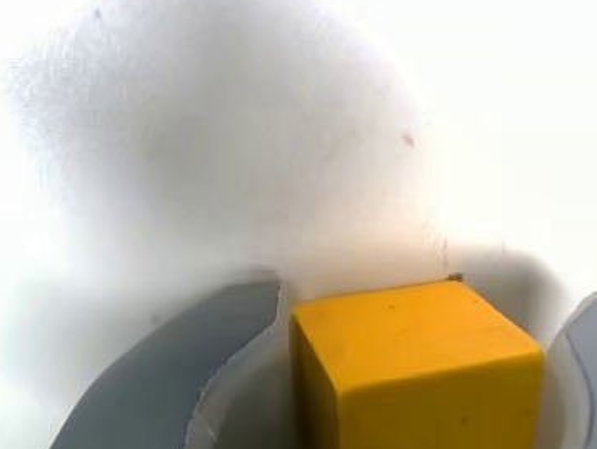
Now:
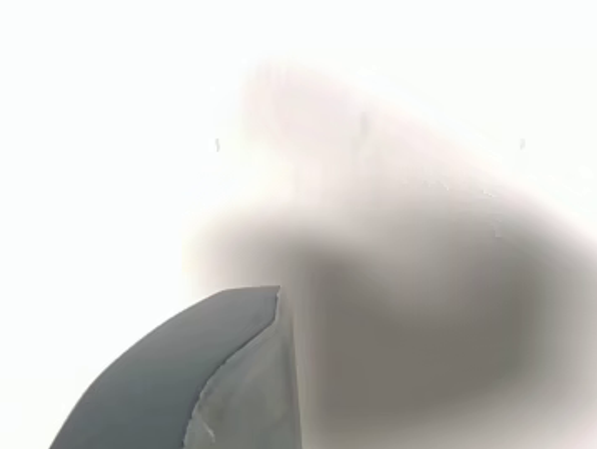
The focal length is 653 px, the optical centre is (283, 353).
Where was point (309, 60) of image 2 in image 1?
out of view
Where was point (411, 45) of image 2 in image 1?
out of view
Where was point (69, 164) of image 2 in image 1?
out of view
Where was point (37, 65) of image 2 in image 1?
out of view
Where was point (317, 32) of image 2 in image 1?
out of view
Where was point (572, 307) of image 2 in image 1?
out of view
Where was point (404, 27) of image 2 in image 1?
out of view
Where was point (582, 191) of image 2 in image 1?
out of view
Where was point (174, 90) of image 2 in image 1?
out of view
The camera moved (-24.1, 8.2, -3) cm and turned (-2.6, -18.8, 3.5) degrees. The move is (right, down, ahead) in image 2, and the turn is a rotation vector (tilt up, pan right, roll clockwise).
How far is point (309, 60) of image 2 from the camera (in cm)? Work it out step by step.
Same point in image 1: out of view, so can't triangulate
Depth ~ 19.0 cm
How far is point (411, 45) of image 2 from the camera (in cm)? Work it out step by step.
Same point in image 1: out of view, so can't triangulate
Depth ~ 18.6 cm
